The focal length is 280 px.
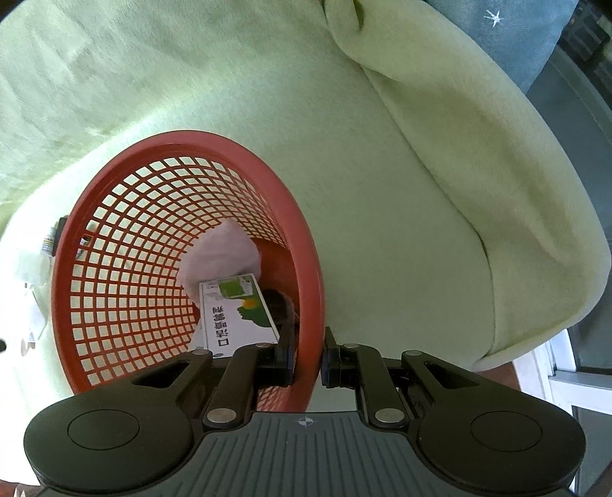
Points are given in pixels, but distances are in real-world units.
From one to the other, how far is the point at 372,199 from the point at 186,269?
0.760 ft

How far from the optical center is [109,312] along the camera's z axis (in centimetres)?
19.0

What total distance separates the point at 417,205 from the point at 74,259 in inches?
14.28

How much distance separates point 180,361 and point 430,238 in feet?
1.05

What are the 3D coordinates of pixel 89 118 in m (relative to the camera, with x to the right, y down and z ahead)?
(-0.352, -0.254, 0.339)

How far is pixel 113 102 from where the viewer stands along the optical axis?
0.34 metres

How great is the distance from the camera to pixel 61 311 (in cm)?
14.6

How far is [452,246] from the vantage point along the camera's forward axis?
1.034 feet

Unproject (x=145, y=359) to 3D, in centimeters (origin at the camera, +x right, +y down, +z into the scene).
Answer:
(-12.3, 7.9, 20.1)

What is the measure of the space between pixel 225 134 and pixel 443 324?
1.269 ft

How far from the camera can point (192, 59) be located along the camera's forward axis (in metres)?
0.39

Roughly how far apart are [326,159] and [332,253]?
0.12m

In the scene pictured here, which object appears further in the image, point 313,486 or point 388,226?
point 388,226

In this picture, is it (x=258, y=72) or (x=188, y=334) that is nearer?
(x=188, y=334)

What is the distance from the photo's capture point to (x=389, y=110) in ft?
1.11

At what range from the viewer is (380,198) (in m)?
0.33

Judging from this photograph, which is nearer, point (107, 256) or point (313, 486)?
point (313, 486)

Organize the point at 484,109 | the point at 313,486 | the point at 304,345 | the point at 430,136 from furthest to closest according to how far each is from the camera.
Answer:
the point at 430,136 → the point at 484,109 → the point at 304,345 → the point at 313,486

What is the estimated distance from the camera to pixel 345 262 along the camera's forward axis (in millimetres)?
327

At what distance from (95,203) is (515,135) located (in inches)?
14.31

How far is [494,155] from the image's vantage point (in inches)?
9.07

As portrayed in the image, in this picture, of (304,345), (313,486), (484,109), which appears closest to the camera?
(313,486)

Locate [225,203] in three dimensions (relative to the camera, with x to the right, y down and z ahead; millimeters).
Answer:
(-51, -47, 204)
